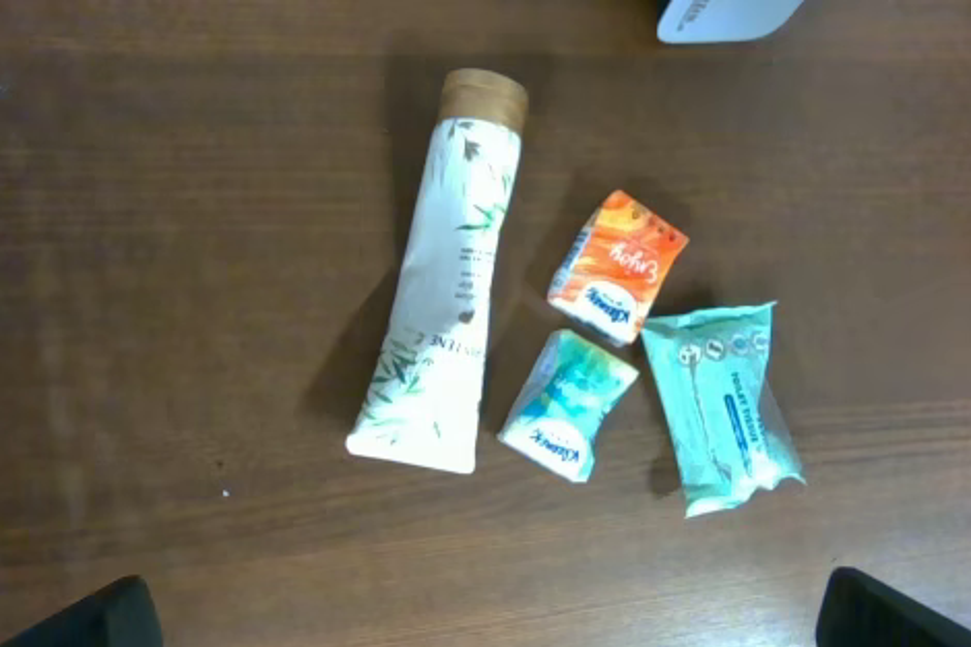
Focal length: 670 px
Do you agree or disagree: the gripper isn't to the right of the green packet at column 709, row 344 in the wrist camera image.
Agree.
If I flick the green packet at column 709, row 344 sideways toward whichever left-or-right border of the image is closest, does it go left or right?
Right.
